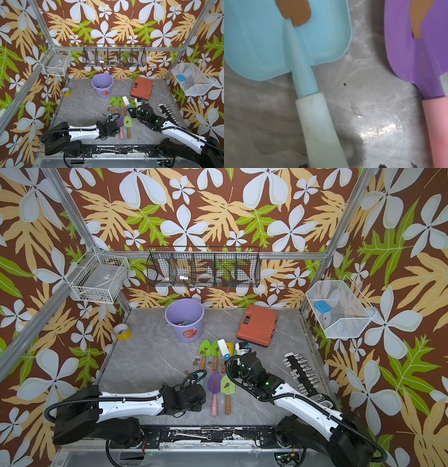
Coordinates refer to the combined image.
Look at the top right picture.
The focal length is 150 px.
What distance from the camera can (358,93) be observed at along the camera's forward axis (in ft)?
0.35

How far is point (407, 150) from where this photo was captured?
0.12 meters

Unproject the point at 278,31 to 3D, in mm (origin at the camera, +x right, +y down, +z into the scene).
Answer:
(-34, -30, 95)

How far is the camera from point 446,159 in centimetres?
9.7

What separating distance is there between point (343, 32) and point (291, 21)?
32 mm

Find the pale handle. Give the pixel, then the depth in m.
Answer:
(324,143), 0.084 m

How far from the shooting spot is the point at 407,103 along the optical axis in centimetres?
11.3

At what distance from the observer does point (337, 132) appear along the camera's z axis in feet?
0.35

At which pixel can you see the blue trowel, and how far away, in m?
(275, 24), 0.094 m

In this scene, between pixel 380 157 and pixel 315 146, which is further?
pixel 380 157

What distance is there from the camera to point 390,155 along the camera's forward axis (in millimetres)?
113

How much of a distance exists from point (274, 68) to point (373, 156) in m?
0.09

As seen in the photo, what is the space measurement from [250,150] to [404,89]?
0.367 feet

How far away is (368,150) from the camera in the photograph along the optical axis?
11.0cm

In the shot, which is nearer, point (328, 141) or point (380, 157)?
point (328, 141)

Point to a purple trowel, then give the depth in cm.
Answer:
(424, 24), 11.0 cm

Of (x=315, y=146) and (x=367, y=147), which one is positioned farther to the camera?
(x=367, y=147)

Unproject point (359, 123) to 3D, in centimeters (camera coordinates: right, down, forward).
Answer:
(1.7, 2.6, 10.8)

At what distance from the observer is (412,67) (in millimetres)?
108

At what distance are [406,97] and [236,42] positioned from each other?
11.4 cm
